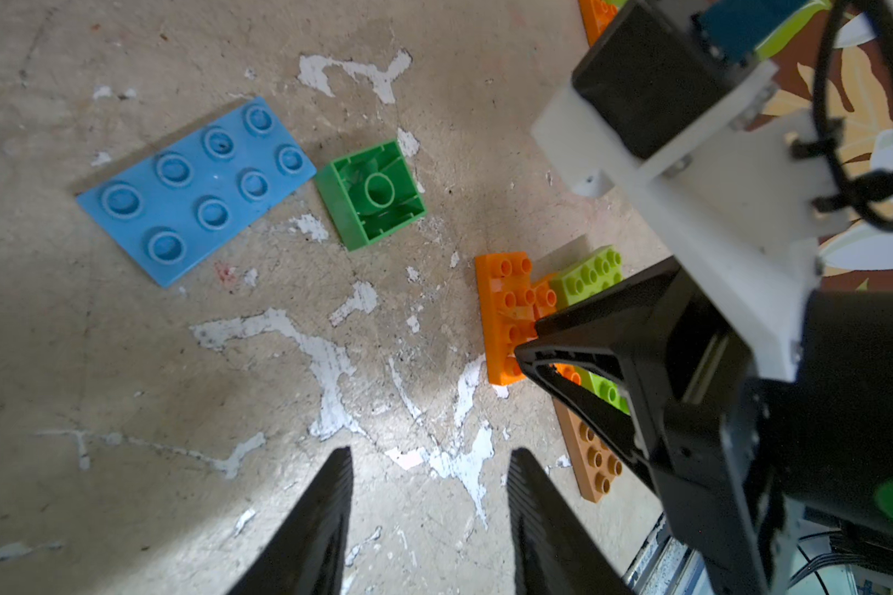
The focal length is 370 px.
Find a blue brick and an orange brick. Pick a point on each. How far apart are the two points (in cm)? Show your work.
Blue brick: at (181, 202), depth ≈ 11.6 cm
Orange brick: at (502, 271), depth ≈ 19.3 cm
Gap in the image plane ≈ 11.7 cm
Depth gap = 19.3 − 11.6 = 7.7 cm
Distance = √(gap in the image plane² + depth gap²) = √(11.7² + 7.7²) = 14.0 cm
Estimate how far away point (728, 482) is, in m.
0.082
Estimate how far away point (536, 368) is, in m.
0.174
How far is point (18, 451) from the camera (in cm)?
9.6
